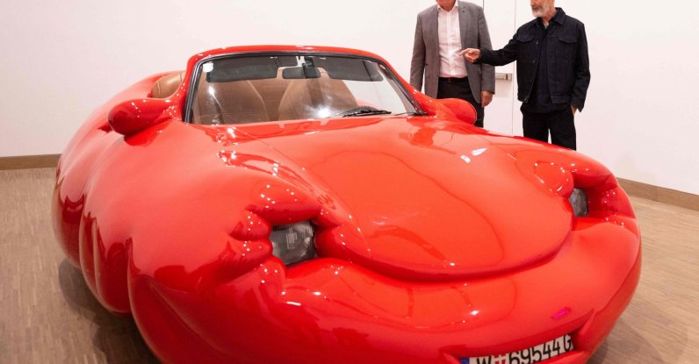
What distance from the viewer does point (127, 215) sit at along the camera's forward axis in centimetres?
177

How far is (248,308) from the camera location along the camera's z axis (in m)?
1.42

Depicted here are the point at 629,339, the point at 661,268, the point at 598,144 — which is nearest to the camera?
the point at 629,339

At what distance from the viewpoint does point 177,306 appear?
1476 millimetres

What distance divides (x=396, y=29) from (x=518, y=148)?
5.49 meters

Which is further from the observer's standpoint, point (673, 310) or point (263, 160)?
point (673, 310)

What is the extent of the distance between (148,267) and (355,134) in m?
0.93

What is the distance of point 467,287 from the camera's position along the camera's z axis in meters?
1.54

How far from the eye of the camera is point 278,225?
1597mm

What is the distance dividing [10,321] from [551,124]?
3197mm

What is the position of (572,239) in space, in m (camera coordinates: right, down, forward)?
(0.65, 0.17, 1.82)

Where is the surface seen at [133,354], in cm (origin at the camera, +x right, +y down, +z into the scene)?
(-78, 62, 224)

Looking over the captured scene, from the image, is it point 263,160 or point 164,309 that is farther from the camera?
point 263,160

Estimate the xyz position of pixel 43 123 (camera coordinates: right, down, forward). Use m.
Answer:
(-3.01, -0.58, 6.12)

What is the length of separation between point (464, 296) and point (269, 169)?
0.64 metres

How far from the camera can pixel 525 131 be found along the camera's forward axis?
4.21 meters

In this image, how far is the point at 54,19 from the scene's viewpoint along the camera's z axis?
595cm

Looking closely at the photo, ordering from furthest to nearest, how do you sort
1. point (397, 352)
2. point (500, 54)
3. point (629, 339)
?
point (500, 54), point (629, 339), point (397, 352)

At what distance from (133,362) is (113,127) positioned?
2.82 feet

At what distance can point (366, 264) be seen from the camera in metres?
1.56

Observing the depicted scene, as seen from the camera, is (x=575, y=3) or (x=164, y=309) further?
(x=575, y=3)

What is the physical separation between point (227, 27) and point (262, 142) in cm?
490

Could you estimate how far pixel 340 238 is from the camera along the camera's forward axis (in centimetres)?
159
